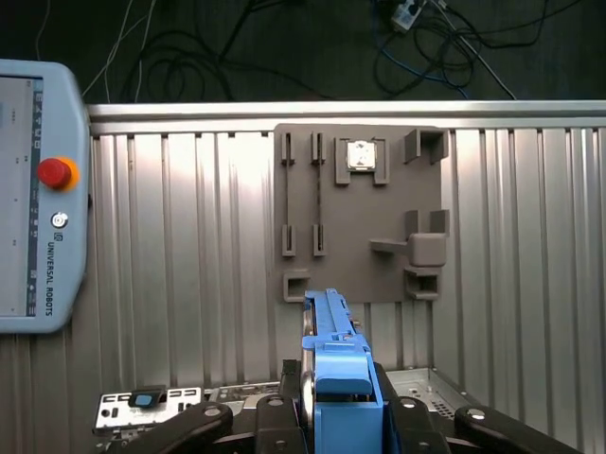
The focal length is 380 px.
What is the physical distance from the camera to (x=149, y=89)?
1.240 meters

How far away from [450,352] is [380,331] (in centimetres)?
9.5

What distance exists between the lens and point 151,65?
124.4 cm

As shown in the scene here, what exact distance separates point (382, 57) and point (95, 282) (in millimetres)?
1205

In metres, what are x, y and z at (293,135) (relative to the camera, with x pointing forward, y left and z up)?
(0.447, 0.012, 0.114)

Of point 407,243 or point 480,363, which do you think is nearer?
point 407,243

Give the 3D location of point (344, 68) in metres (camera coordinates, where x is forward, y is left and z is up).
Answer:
(1.288, -0.142, 0.562)

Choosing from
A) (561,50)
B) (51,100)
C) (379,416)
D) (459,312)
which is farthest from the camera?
(561,50)

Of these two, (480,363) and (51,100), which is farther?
(480,363)

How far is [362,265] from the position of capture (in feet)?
1.509

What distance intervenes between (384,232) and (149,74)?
1124 millimetres

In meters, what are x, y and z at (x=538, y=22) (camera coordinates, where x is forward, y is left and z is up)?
(1.330, -0.844, 0.752)

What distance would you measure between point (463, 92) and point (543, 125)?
0.939 meters

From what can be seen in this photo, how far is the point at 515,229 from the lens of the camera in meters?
0.482

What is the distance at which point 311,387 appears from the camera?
118mm

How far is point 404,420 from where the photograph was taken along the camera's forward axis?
100 millimetres

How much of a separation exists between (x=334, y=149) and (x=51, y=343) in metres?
0.407

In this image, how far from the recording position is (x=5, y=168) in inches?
16.00

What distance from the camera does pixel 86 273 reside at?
17.36 inches

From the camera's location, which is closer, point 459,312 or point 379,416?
point 379,416

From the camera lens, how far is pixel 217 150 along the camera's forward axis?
45.5 centimetres

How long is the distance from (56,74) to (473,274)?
21.48 inches

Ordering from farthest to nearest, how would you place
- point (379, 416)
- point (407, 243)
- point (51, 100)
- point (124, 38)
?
point (124, 38), point (51, 100), point (407, 243), point (379, 416)
